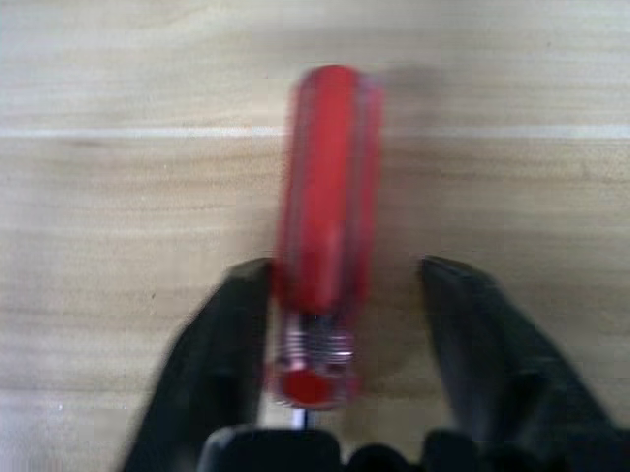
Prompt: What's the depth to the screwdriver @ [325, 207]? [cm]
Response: Close to 9.4 cm.

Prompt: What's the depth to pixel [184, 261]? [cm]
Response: Close to 12.1 cm.

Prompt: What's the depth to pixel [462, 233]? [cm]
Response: Close to 11.4 cm.

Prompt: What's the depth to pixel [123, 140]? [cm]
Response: Close to 13.2 cm.

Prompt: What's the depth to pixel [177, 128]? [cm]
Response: Close to 13.1 cm.

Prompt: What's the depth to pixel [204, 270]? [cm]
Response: Close to 12.0 cm.

